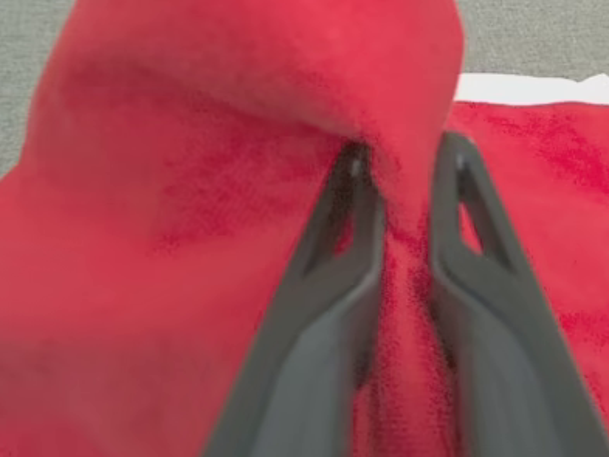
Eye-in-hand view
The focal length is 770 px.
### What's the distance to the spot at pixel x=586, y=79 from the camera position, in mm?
Somewhere near 332 mm.

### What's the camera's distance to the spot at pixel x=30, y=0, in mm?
It's 360 mm away.

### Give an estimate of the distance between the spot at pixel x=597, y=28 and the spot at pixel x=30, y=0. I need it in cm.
That's roughly 28.3 cm.

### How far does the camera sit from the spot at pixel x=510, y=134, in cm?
Close to 30.1 cm.

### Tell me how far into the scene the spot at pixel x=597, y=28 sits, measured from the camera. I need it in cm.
It's 37.8 cm away.

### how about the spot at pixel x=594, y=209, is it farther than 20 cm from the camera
Yes

